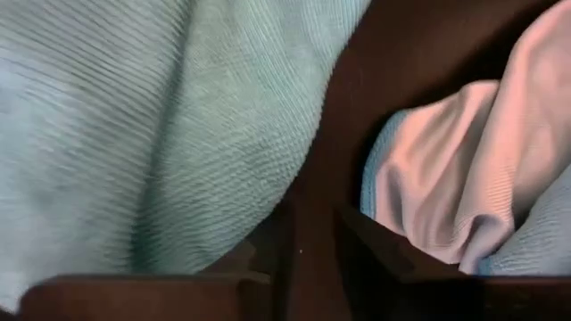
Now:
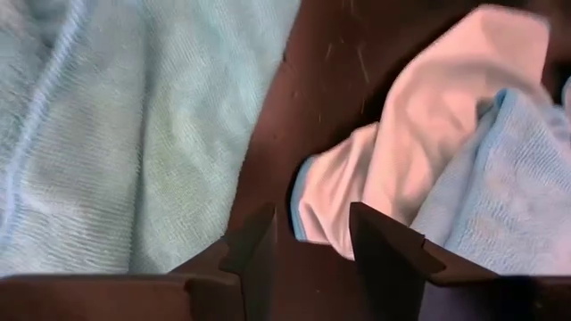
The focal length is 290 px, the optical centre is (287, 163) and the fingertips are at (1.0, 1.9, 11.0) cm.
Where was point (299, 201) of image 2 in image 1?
[380, 165]
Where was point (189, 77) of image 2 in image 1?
out of view
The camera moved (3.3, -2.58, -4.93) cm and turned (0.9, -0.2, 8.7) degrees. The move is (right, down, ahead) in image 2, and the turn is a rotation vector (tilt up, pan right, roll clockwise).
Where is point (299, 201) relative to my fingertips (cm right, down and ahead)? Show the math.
In image 1: (380, 165)
Lens distortion: small
With the camera's turn undone = (380, 165) rotated by (-0.9, 0.2, -8.7) degrees = (381, 155)
Disparity in x = 381 - 299 = 82 px
Pixels from centre = 381 - 287 = 94 px
Depth = (focal length * move right - pixels from centre * move ahead) / disparity = (290 * 3.3 - 94 * (-4.93)) / 82 = (957 - (-463.42)) / 82 = 1420.42 / 82 = 17.3 cm
Right of the camera = (x - centre x) * depth / focal length = (299 - 287) * 17.3 / 290 = 0.7 cm
Down from the camera = (y - centre y) * depth / focal length = (201 - 163) * 17.3 / 290 = 2.3 cm
Offset = (right, down, depth) - fingertips = (0.7, 2.3, 17.3) - (1.0, 1.9, 11.0) = (-0.3, 0.4, 6.3) cm
Between the fingers? no
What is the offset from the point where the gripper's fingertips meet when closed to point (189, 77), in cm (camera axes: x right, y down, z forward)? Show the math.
In image 1: out of view, so can't triangulate
Depth ~ 14.3 cm
Right of the camera = (x - centre x) * depth / focal length = (189 - 287) * 14.3 / 290 = -4.8 cm
Down from the camera = (y - centre y) * depth / focal length = (77 - 163) * 14.3 / 290 = -4.2 cm
Offset = (right, down, depth) - fingertips = (-4.8, -4.2, 14.3) - (1.0, 1.9, 11.0) = (-5.8, -6.1, 3.3) cm
Between the fingers? no
